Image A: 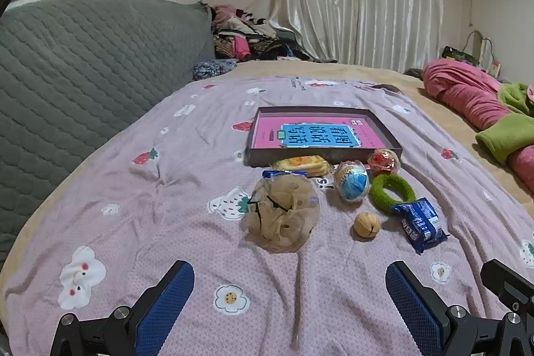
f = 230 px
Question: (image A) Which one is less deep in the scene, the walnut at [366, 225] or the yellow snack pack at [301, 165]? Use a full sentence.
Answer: The nearer to the camera, of the walnut at [366, 225] and the yellow snack pack at [301, 165], is the walnut.

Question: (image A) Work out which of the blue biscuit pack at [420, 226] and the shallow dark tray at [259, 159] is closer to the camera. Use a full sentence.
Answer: Comparing the blue biscuit pack at [420, 226] and the shallow dark tray at [259, 159], the smaller distance from the camera belongs to the blue biscuit pack.

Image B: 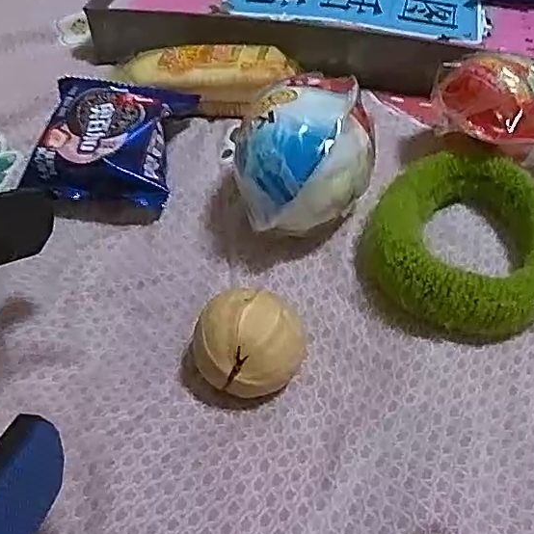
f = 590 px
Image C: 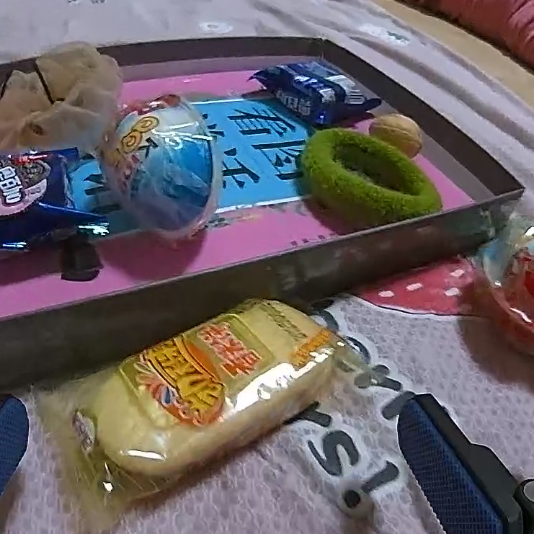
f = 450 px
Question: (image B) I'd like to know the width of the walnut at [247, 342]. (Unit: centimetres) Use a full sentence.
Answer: The walnut at [247, 342] measures 3.3cm across.

